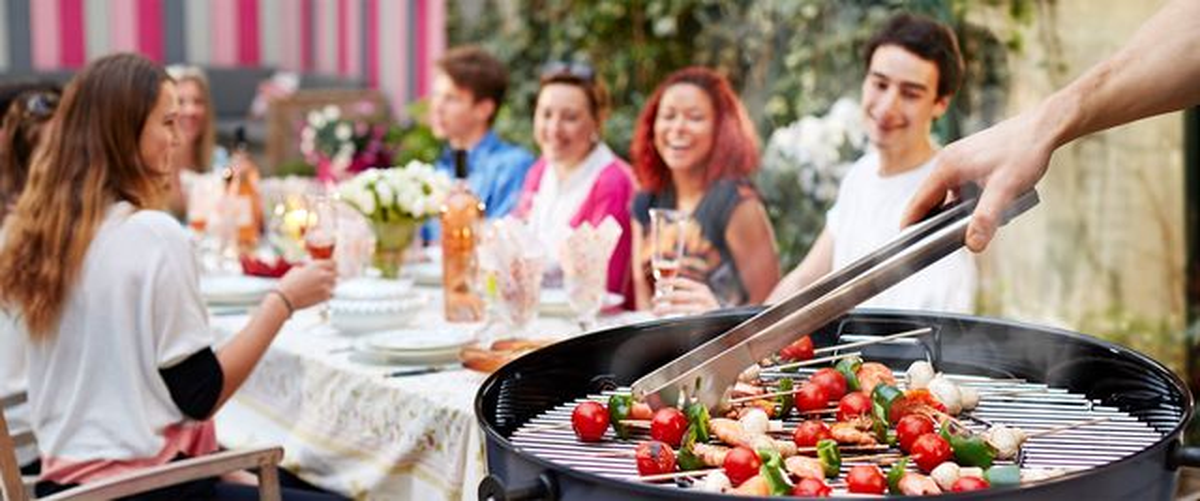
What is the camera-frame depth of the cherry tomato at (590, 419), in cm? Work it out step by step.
Edges: (590, 400), (590, 443)
True span parallel to the image plane ≈ 5.6 cm
Span in the image = 443 − 400 = 43 px
Focal length ≈ 1310 px
Distance = focal length × true span / span in the image = 1310 × 5.6 / 43 = 170.6 cm
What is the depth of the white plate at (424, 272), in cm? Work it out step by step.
Edges: (402, 274), (442, 274)
True span parallel to the image plane ≈ 11.0 cm
Span in the image = 442 − 402 = 40 px
Distance = focal length × true span / span in the image = 1310 × 11.0 / 40 = 360.2 cm
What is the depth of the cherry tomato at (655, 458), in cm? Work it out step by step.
Edges: (634, 459), (676, 459)
True span parallel to the image plane ≈ 5.0 cm
Span in the image = 676 − 634 = 42 px
Distance = focal length × true span / span in the image = 1310 × 5.0 / 42 = 156.0 cm
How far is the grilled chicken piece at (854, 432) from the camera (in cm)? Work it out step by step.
Edges: (829, 433), (874, 436)
True span parallel to the image plane ≈ 5.7 cm
Span in the image = √((874 − 829)² + (436 − 433)²) = 45 px
Distance = focal length × true span / span in the image = 1310 × 5.7 / 45 = 165.9 cm
